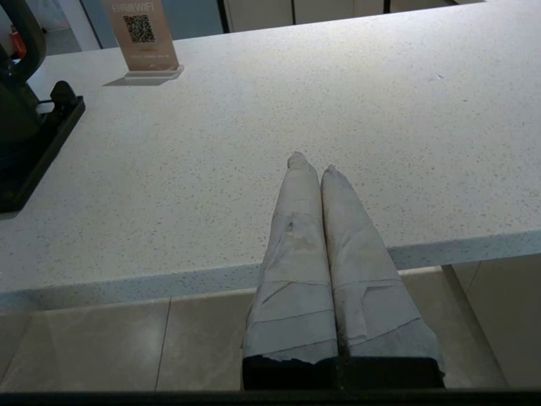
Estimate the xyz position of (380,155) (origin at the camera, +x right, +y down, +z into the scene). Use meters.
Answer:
(0.126, -0.054, 0.409)

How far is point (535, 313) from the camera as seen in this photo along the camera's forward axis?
2.514 ft

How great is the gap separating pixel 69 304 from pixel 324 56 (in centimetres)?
51.9

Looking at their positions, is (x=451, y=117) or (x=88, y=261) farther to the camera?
(x=451, y=117)

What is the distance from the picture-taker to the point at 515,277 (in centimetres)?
83.2

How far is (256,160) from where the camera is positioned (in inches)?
16.94

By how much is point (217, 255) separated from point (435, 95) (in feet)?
1.215

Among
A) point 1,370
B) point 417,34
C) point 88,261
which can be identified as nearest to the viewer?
point 88,261

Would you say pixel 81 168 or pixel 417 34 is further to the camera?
pixel 417 34

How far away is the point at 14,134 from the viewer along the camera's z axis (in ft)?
1.542

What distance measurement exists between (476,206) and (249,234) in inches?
8.70

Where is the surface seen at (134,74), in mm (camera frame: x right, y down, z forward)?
(-240, -229, 659)

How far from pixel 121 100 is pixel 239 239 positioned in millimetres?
379

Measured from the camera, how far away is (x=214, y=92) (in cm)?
56.8

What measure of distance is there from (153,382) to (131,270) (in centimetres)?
98.8

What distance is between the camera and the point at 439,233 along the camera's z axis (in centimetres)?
32.3

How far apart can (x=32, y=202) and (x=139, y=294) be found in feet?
0.639

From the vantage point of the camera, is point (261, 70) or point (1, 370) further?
point (1, 370)

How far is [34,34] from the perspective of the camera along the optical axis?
1.407 feet

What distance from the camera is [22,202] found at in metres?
0.424

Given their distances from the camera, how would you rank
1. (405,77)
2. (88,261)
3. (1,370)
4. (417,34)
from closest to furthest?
(88,261), (405,77), (417,34), (1,370)

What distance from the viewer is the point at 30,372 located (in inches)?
48.32

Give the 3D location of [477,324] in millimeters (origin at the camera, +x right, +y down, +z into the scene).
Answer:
(655, 384, 1105)
